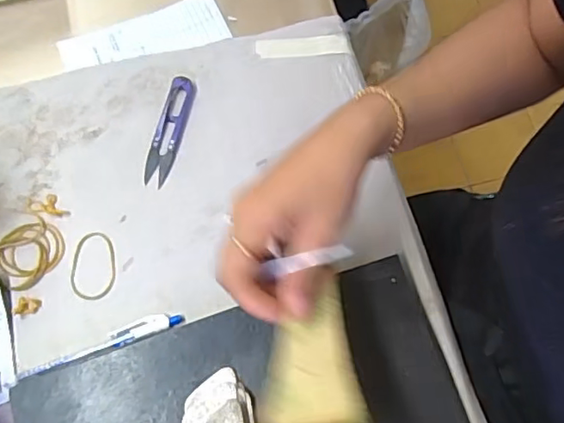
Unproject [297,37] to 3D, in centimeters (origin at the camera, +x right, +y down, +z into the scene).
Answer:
(1.5, -16.2, 51.6)

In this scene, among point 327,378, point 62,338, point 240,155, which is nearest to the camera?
point 327,378

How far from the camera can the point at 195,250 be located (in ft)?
1.504

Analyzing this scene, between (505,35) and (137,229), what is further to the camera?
(137,229)

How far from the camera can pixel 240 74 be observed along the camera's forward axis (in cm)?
51.0

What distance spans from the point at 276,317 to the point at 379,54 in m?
0.468

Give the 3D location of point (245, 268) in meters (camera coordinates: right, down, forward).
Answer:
(-0.021, 0.033, 0.319)

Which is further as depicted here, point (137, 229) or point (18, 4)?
point (18, 4)

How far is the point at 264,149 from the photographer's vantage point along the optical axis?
1.604ft

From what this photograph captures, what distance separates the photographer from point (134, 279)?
45.3 cm

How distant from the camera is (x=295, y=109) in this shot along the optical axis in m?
0.501

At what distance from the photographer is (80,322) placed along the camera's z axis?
44.2 cm

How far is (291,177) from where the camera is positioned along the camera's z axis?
1.050 ft

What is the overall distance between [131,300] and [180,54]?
0.747 feet

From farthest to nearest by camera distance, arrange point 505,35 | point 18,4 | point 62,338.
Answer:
point 18,4
point 62,338
point 505,35

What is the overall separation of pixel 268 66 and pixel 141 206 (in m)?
0.171

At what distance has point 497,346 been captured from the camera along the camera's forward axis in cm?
40.5

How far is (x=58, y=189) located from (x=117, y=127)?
7.3 cm

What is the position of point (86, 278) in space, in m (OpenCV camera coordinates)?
(-0.157, 0.054, 0.455)

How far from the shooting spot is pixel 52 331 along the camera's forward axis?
440 mm

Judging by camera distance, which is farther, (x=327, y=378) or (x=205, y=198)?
(x=205, y=198)

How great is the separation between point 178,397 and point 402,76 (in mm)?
277

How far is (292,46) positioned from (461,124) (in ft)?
0.627
